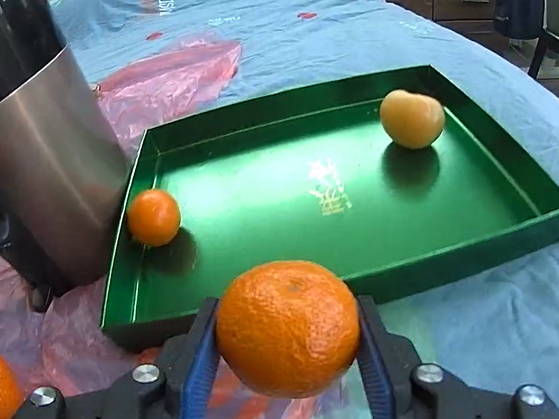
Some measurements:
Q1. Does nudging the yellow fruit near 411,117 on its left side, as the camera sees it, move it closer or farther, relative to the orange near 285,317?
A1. Farther.

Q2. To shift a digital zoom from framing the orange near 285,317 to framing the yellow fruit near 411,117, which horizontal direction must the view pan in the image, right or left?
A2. Right.

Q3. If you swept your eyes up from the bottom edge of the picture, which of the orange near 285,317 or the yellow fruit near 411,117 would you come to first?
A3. The orange.

